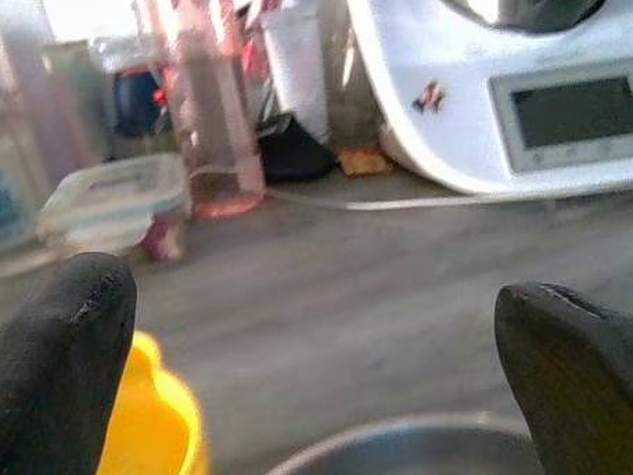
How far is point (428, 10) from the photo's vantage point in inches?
19.73

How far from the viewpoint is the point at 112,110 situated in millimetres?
617

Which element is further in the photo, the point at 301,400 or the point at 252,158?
the point at 252,158

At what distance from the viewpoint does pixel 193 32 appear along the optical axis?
0.492m

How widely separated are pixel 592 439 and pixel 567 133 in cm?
41.9

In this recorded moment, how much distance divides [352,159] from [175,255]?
9.84 inches

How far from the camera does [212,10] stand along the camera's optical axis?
0.497 m

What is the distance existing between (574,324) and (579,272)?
0.995 feet

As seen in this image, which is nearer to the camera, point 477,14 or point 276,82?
point 477,14

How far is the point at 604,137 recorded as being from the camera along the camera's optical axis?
1.464 feet

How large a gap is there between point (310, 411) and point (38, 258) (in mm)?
329

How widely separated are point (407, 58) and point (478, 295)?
23.0 cm

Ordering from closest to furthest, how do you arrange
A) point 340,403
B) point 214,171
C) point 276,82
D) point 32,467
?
point 32,467 < point 340,403 < point 214,171 < point 276,82

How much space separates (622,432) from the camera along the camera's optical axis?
69mm

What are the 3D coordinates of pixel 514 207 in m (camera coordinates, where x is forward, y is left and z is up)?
(0.466, -0.161, 0.025)

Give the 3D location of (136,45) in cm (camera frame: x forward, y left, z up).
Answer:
(59.1, 19.2, 20.6)

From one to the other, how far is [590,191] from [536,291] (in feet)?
1.291

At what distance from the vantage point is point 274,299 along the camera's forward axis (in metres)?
0.371

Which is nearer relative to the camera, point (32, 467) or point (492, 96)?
point (32, 467)

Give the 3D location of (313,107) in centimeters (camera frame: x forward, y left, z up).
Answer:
(61.6, 0.4, 14.2)

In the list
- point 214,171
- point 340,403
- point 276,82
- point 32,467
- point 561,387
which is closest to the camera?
point 32,467

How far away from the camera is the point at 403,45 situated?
48.4 centimetres

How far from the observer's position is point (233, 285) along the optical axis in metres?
0.396
